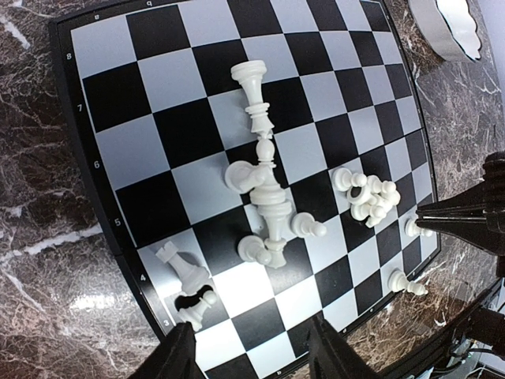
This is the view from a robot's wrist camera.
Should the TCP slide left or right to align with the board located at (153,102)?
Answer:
Left for the board.
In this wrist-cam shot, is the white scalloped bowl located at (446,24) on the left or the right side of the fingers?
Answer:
Right, judging by the image.
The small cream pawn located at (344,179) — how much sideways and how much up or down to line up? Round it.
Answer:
Translate 0.06 m right and 0.02 m up.
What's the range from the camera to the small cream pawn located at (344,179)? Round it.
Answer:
It's roughly 0.17 m from the lens.
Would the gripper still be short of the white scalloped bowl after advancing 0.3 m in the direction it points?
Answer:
nope
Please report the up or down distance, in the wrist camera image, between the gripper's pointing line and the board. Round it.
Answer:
0.08 m up in the tool frame.
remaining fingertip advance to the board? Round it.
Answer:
Still 0.08 m.
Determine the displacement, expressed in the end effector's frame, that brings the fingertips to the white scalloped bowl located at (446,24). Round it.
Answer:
It's 0.21 m right, 0.17 m up and 0.19 m forward in the gripper's frame.
